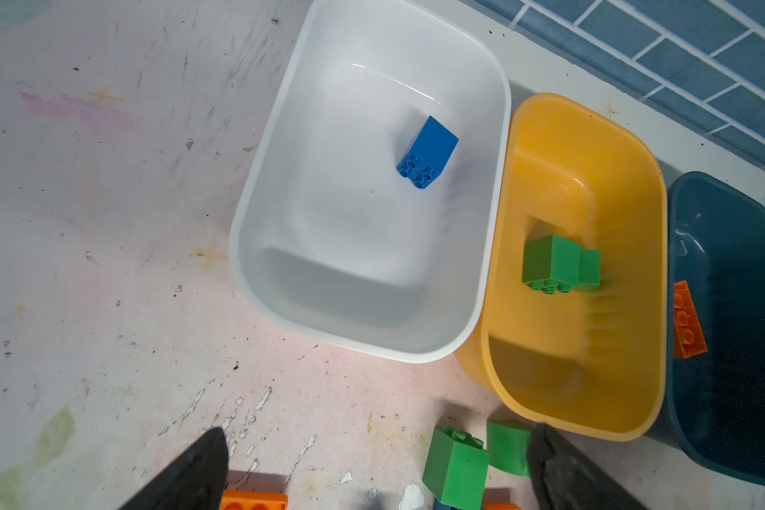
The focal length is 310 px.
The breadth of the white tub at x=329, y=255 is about 16.1 centimetres.
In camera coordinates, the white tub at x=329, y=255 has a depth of 24.6 centimetres.
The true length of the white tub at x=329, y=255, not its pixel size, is 24.1 centimetres.
